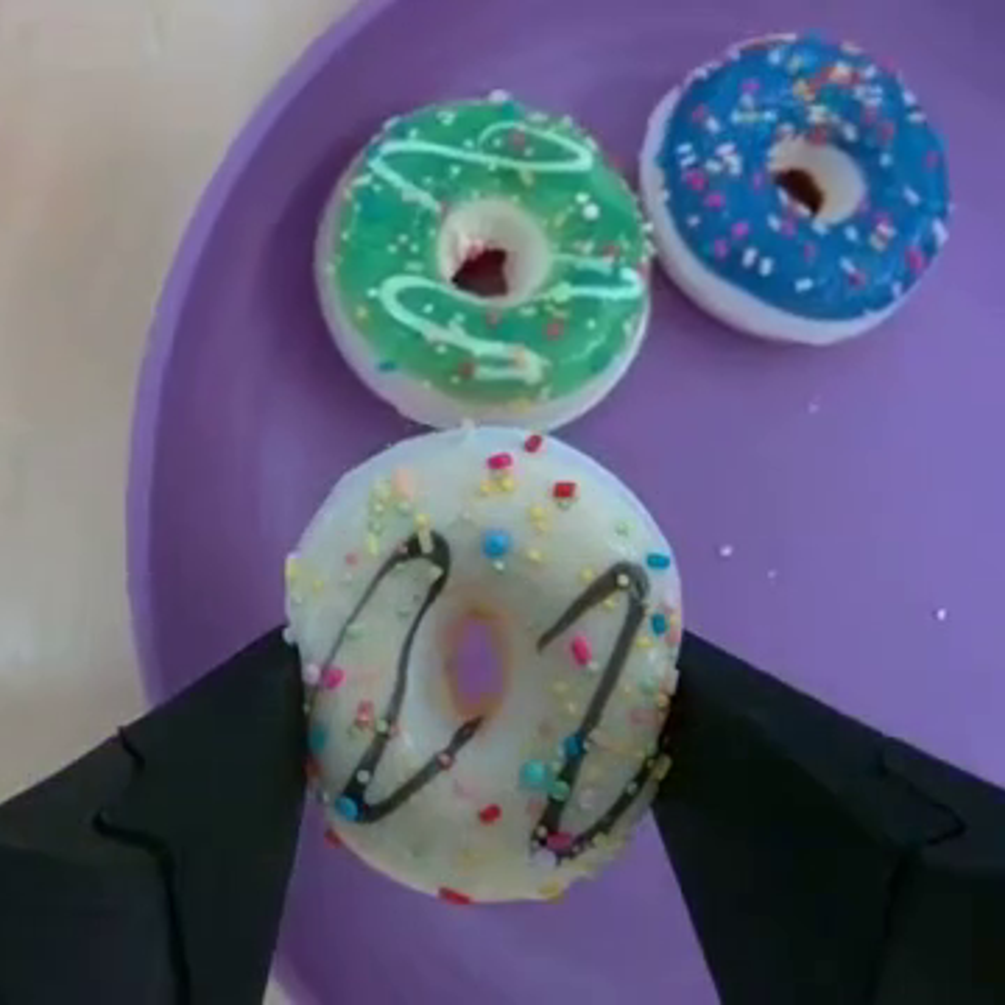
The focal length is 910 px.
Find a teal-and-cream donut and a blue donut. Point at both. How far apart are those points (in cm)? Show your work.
Teal-and-cream donut: at (481, 247), depth ≈ 13.2 cm
Blue donut: at (791, 166), depth ≈ 13.8 cm
Gap in the image plane ≈ 5.0 cm
Depth gap = 13.8 - 13.2 = 0.6 cm
Distance = sqrt(gap in the image plane^2 + depth gap^2) = sqrt(5.0^2 + 0.6^2) = 5.0 cm
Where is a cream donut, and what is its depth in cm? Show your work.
Pixel: (481, 540)
Opposite edges: (482, 428), (482, 900)
Apparent size = 900 - 428 = 472 px
Physical size ≈ 4.8 cm
Depth = focal length * physical size / apparent size = 910 * 4.8 / 472 = 9.3 cm
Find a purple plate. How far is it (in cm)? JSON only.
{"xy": [964, 498], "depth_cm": 14.3}
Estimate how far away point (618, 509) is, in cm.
9.0
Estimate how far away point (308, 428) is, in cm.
12.8
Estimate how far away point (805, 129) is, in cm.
13.6
